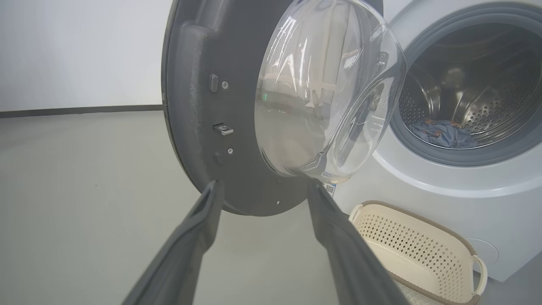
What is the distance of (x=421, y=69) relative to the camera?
69.3cm

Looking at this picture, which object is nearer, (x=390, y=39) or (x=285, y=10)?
(x=285, y=10)

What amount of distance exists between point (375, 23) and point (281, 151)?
0.714 feet

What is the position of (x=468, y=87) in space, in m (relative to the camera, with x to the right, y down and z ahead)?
(0.657, -0.200, 0.661)

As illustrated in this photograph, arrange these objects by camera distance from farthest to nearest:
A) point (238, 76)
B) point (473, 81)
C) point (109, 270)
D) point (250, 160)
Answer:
point (473, 81)
point (109, 270)
point (250, 160)
point (238, 76)

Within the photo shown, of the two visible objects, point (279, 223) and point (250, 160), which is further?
point (279, 223)

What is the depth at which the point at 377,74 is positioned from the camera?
297 millimetres

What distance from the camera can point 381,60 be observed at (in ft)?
0.96

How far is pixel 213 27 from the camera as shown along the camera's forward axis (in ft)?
0.59

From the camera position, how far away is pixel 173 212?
0.70 m

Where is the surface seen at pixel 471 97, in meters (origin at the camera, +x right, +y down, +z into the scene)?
(0.666, -0.165, 0.661)

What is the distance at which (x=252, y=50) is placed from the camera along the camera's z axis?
8.48 inches

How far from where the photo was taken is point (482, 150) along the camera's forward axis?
0.45m

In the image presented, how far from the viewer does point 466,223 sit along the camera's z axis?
19.70 inches

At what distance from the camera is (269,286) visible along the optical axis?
510 mm

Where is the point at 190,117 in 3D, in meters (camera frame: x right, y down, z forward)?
(-0.080, -0.029, 0.206)

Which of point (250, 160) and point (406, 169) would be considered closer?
point (250, 160)

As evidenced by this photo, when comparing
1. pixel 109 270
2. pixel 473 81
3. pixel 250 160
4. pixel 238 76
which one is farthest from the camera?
pixel 473 81

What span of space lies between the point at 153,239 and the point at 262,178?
49.9 centimetres

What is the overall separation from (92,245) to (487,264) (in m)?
1.08

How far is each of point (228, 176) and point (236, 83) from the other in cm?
11.5

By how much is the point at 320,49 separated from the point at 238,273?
0.55 meters

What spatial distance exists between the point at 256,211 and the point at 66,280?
0.56 meters
